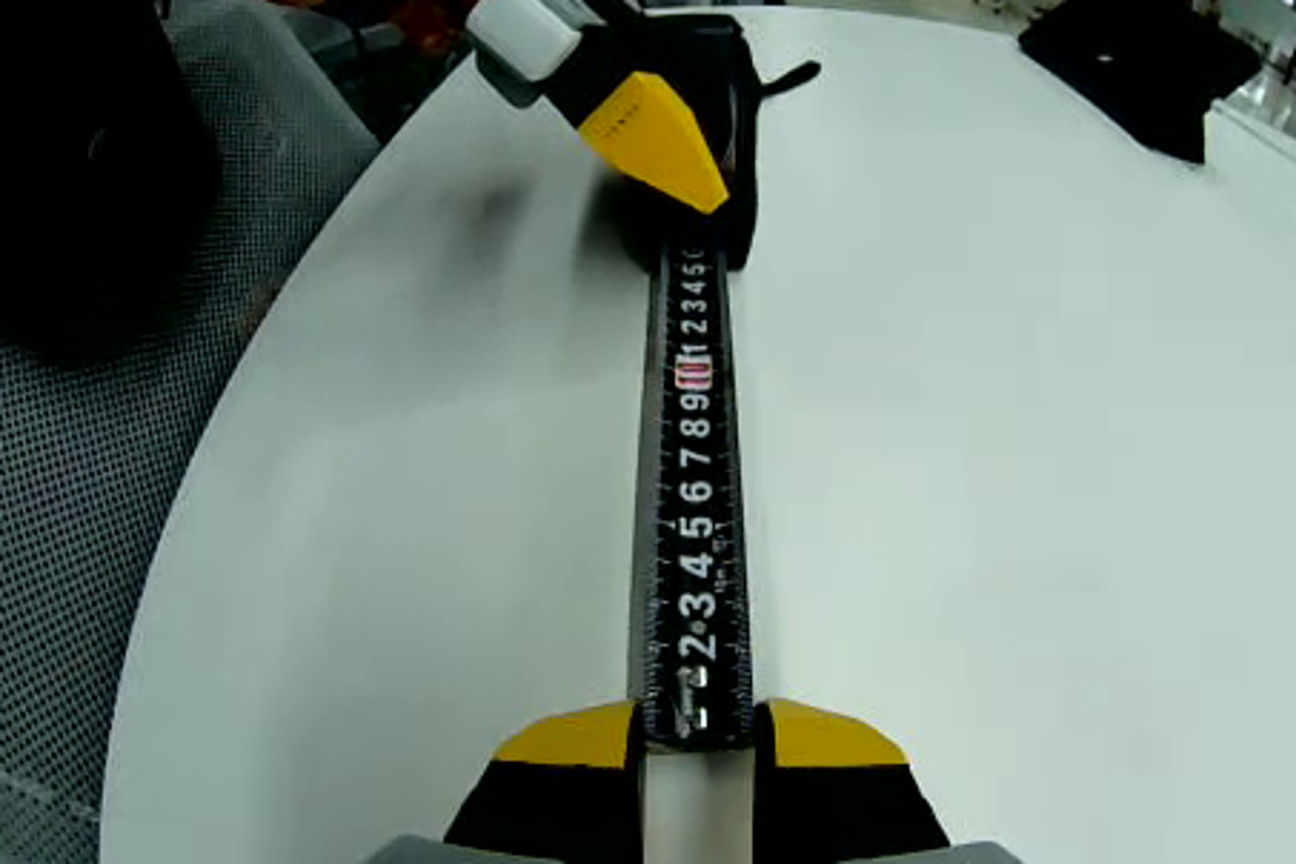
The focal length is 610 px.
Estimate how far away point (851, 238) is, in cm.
24.1
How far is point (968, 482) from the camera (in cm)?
16.7
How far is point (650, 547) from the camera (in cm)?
13.3
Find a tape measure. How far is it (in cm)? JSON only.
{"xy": [690, 685], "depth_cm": 11.3}
